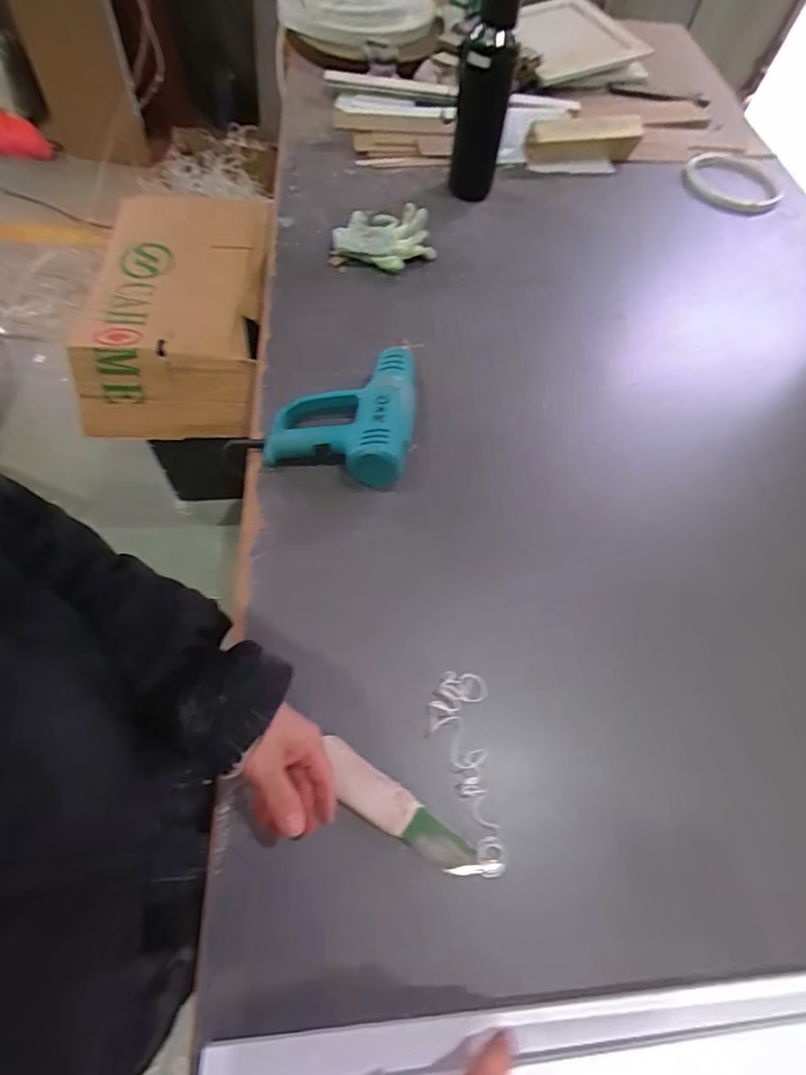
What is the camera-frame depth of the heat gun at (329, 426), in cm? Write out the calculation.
Edges: (269, 429), (414, 429)
Real size across the line of sight ~ 20.4 cm
Apparent size = 414 - 269 = 145 px
Focal length ~ 520 px
Distance = focal length * real size / apparent size = 520 * 20.4 / 145 = 73.2 cm
